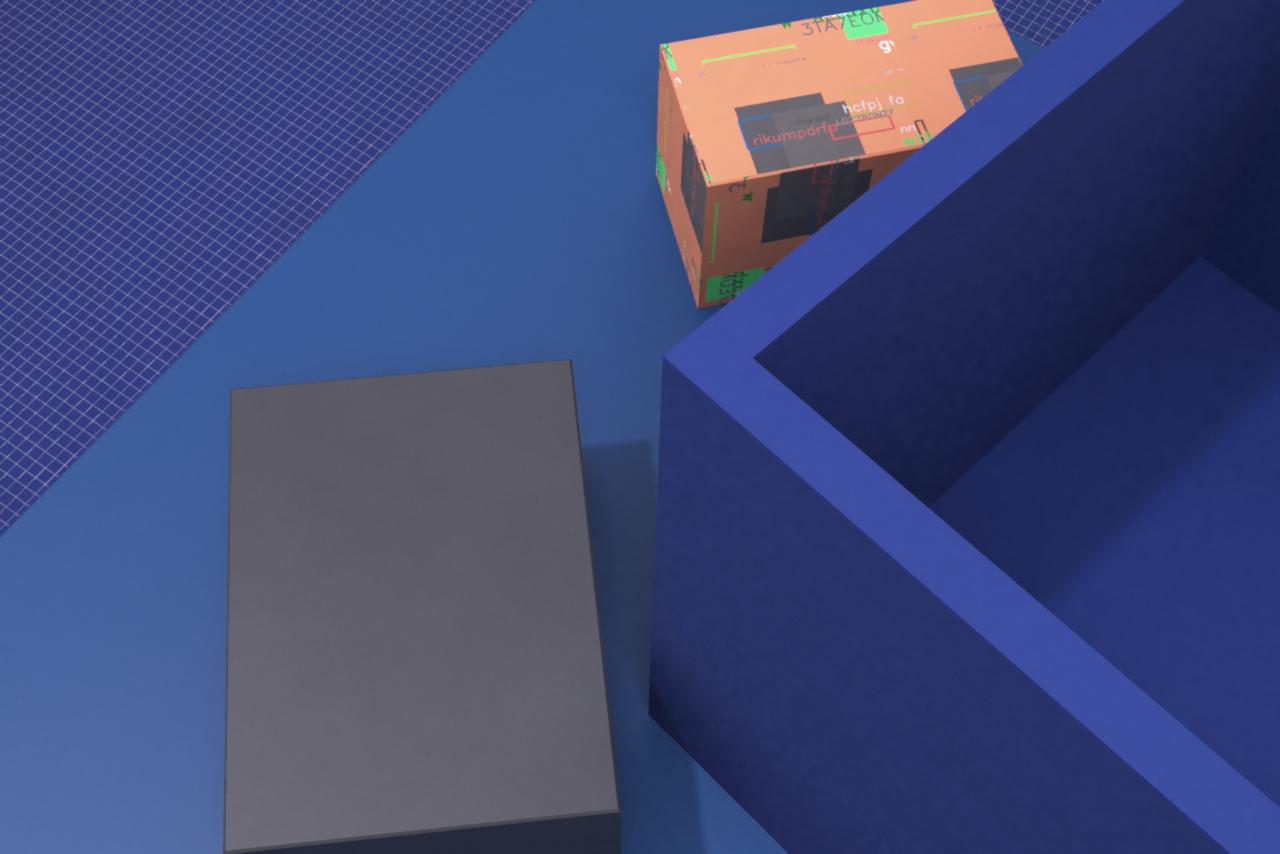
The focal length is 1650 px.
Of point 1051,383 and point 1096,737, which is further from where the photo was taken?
point 1051,383

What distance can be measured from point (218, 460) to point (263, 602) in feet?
0.388

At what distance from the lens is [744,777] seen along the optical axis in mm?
511

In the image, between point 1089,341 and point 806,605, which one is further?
point 1089,341

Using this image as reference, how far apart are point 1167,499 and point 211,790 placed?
1.130ft

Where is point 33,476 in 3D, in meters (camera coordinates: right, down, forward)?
(-0.508, 0.041, 1.381)

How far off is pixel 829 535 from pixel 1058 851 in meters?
0.089

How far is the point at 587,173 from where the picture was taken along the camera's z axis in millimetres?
665

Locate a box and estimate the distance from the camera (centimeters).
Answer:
(807,123), 58.1 centimeters

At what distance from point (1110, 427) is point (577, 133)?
24.3 cm

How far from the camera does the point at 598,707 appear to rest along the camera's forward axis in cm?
47.7

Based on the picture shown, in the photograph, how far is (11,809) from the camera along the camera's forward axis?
53.1 centimetres

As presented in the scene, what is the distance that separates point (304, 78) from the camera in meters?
1.607

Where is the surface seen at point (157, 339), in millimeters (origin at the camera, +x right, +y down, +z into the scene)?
(-425, -77, 1452)

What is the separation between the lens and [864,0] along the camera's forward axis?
715 millimetres

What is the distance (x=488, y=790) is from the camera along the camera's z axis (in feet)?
1.523

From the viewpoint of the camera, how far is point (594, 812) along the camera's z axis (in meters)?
0.462

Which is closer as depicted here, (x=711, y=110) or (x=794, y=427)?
(x=794, y=427)
